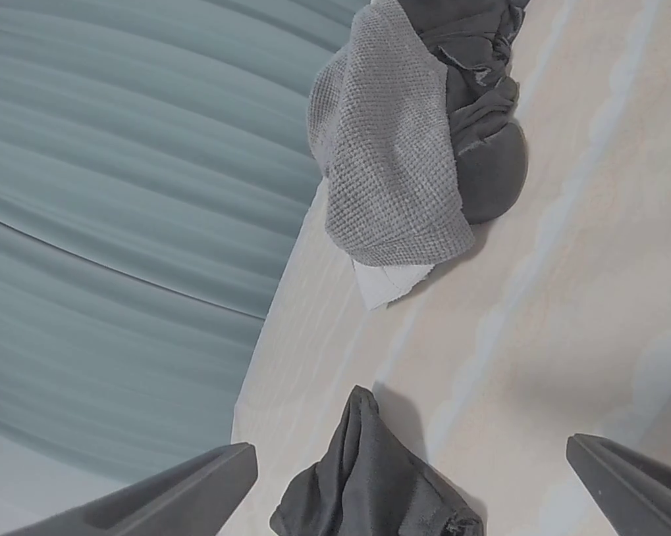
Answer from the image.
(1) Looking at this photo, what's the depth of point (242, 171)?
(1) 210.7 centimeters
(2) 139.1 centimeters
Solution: 2
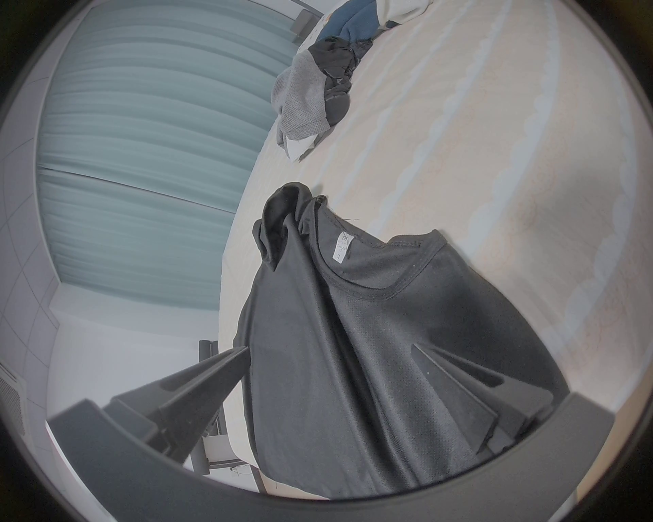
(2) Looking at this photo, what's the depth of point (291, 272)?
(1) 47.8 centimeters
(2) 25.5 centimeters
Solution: 2
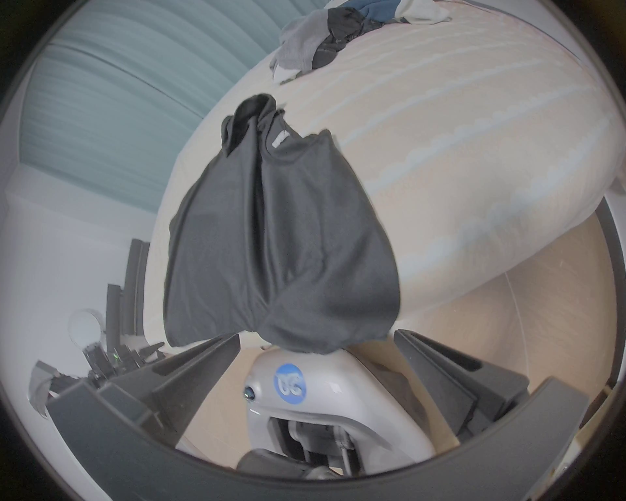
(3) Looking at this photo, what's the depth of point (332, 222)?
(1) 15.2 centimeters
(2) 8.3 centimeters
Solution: 1
